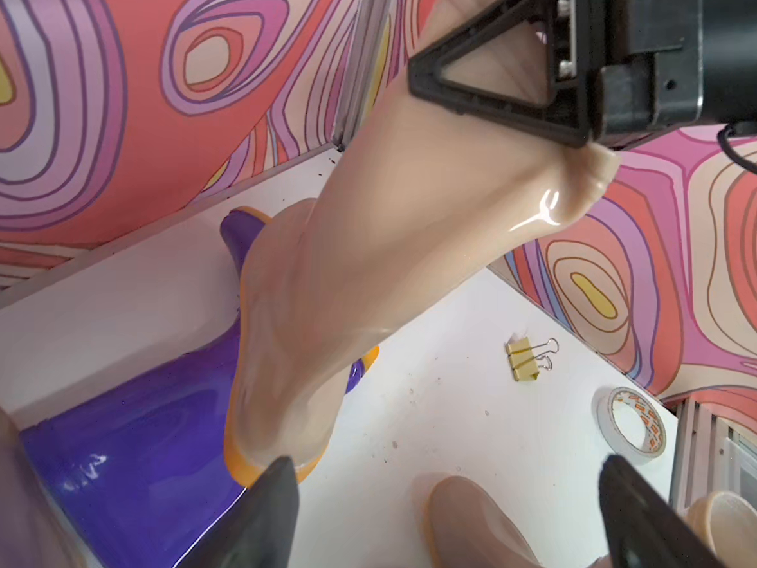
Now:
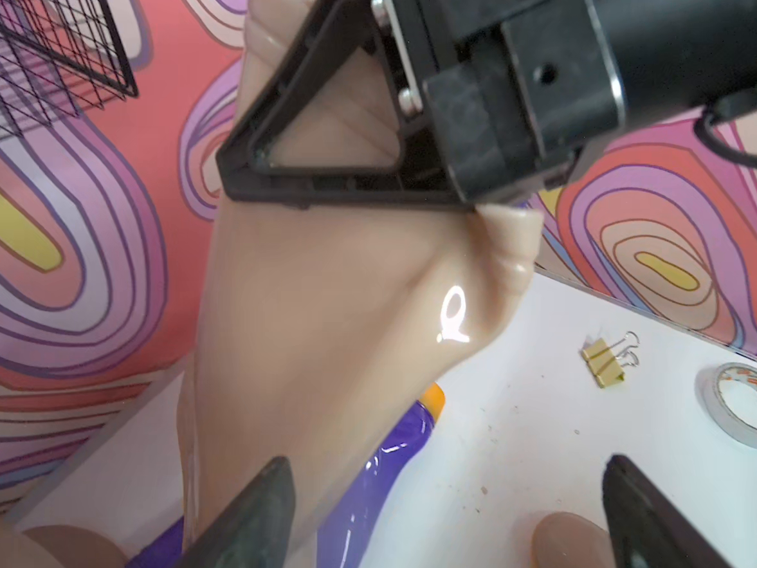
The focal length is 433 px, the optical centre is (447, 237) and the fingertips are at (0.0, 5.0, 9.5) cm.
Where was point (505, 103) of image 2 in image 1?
[642, 92]
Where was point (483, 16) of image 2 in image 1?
[647, 46]
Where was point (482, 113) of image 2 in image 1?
[629, 93]
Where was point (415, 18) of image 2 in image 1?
[586, 21]
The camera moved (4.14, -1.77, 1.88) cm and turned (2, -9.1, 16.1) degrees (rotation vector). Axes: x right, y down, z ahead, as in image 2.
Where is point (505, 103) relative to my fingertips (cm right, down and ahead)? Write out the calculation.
Match in image 1: (642, 92)
Lens distortion: small
Corrected for the turn = (642, 92) rotated by (-2, 9.1, -16.1) degrees = (676, 36)
Disparity in x = 676 - 505 = 171 px
Pixels from centre = 676 - 447 = 229 px
Depth = (focal length * move right - pixels from centre * move ahead) / disparity = (433 * 4.14 - 229 * 1.88) / 171 = (1792.62 - 430.52) / 171 = 1362.1 / 171 = 8.0 cm
Right of the camera: about 1.1 cm
Down from the camera: about -2.3 cm
Offset = (right, down, depth) - fingertips = (1.1, -2.3, 8.0) - (0.0, 5.0, 9.5) = (1.1, -7.3, -1.5) cm
Is that point where the fingertips would close? no
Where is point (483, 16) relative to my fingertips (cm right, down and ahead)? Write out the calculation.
Match in image 1: (647, 46)
Lens distortion: small
Corrected for the turn = (647, 46) rotated by (-2, 9.1, -16.1) degrees = (667, -11)
Disparity in x = 667 - 483 = 184 px
Pixels from centre = 667 - 447 = 220 px
Depth = (focal length * move right - pixels from centre * move ahead) / disparity = (433 * 4.14 - 220 * 1.88) / 184 = (1792.62 - 413.6) / 184 = 1379.02 / 184 = 7.5 cm
Right of the camera: about 0.6 cm
Down from the camera: about -3.6 cm
Offset = (right, down, depth) - fingertips = (0.6, -3.6, 7.5) - (0.0, 5.0, 9.5) = (0.6, -8.6, -2.0) cm
Is that point where the fingertips would close? no
